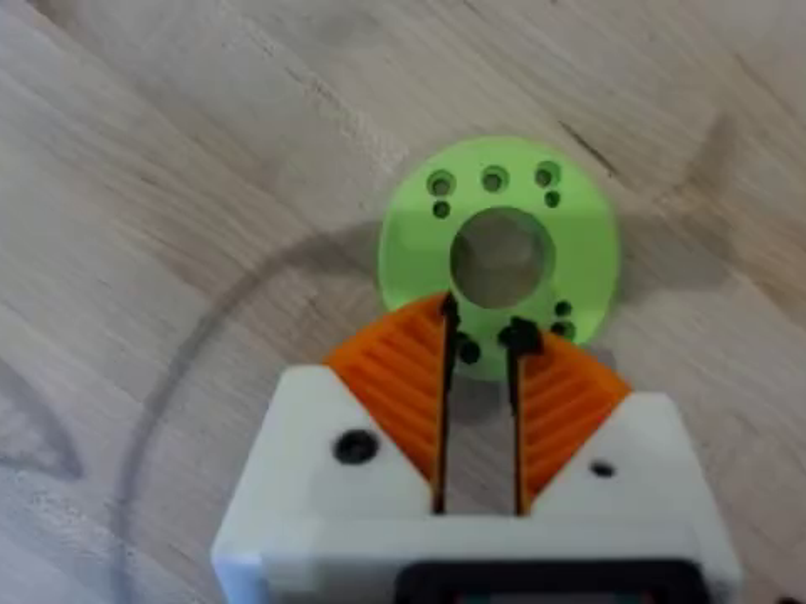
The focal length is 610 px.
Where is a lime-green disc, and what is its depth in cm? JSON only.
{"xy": [502, 175], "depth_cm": 20.1}
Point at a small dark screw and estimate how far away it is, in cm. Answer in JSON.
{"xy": [356, 445], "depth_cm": 14.6}
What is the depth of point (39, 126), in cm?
21.9
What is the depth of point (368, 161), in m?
0.230
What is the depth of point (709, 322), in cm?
24.6
